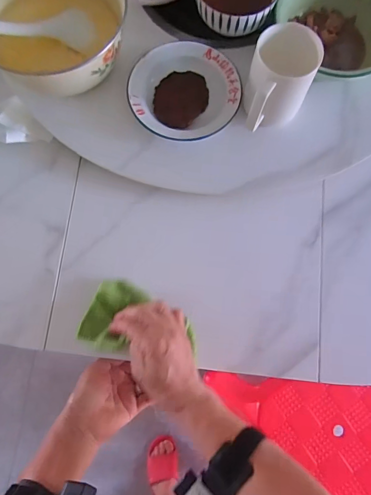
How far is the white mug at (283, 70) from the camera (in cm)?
44.2
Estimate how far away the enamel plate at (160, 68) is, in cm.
49.8
